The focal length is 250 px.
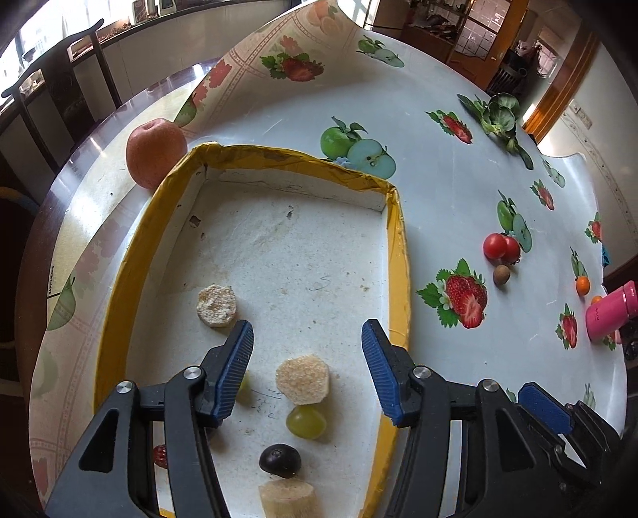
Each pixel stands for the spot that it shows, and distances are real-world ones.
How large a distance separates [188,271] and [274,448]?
0.484 feet

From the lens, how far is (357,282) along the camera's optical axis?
7.73 inches

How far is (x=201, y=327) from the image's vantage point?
0.166 meters

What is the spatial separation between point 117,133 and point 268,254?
15.81 inches

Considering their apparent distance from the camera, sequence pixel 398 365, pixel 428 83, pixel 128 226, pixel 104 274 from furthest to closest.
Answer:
1. pixel 428 83
2. pixel 128 226
3. pixel 104 274
4. pixel 398 365

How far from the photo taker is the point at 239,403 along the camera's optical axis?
0.147 meters

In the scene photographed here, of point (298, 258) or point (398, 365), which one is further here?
point (298, 258)

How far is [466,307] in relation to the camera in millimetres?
203

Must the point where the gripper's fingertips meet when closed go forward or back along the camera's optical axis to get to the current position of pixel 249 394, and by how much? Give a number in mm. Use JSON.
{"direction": "forward", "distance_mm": 20}

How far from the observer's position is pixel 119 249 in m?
0.188

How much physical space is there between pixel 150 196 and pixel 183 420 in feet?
0.786

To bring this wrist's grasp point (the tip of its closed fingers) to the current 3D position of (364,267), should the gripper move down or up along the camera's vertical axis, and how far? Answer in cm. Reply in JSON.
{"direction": "up", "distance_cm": 3.0}

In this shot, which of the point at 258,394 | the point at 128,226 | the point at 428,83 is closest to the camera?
the point at 258,394

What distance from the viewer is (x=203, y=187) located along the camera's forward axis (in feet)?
0.702

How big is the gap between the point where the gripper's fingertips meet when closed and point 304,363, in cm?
2.6

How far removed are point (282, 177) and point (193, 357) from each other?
168 mm

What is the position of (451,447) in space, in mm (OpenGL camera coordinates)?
(127, -162, -139)

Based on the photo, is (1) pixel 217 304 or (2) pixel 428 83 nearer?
(1) pixel 217 304

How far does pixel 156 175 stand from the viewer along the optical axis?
19.6 centimetres

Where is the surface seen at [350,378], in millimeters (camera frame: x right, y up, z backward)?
(32, -85, -163)

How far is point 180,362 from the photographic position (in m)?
0.152

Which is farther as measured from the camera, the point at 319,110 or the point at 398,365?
the point at 319,110

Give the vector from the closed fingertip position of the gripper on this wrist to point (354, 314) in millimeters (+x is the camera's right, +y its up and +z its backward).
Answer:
(37, -7, -54)

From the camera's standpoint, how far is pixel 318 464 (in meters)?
0.131

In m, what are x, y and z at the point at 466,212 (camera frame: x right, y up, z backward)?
(0.195, 0.060, -0.250)

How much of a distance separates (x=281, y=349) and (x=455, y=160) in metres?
0.311

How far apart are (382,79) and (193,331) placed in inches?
16.14
